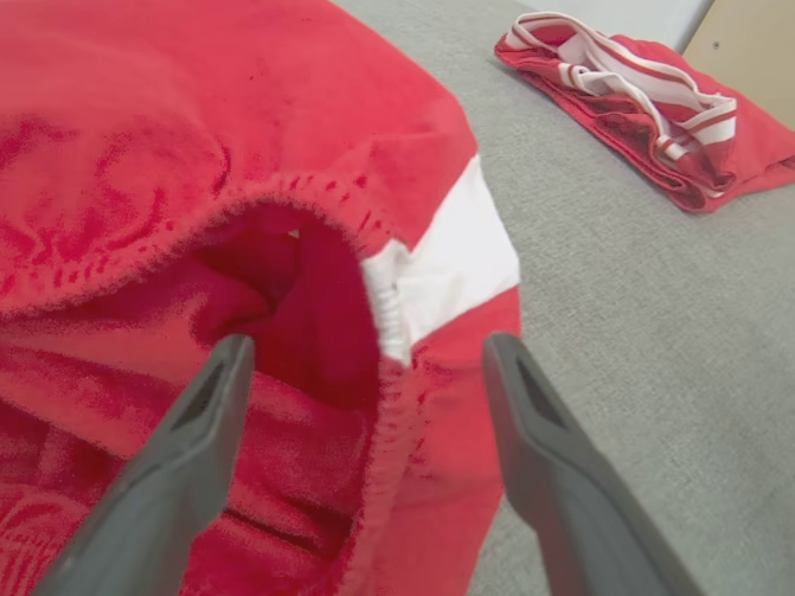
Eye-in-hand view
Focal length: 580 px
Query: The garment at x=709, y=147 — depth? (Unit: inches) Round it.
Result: I'd estimate 12 in.
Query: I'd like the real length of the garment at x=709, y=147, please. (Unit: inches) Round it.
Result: I'd guess 8 in.
